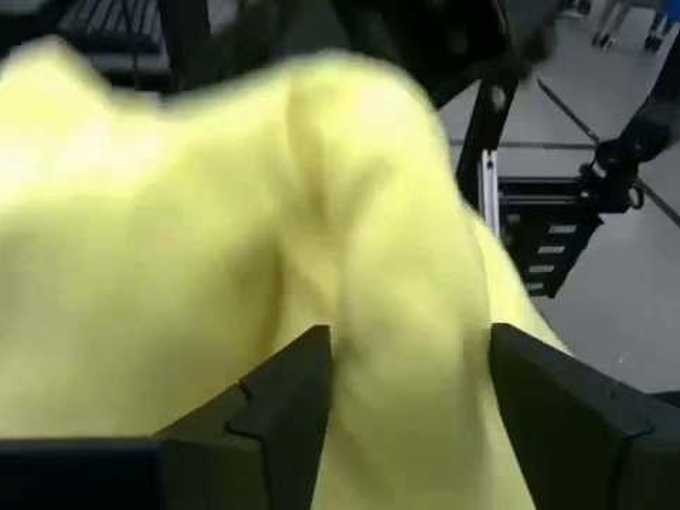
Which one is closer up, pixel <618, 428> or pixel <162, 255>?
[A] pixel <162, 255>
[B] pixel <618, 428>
B
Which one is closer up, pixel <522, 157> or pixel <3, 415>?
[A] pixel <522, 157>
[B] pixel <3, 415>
B
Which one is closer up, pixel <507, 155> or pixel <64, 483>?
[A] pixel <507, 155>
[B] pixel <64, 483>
B
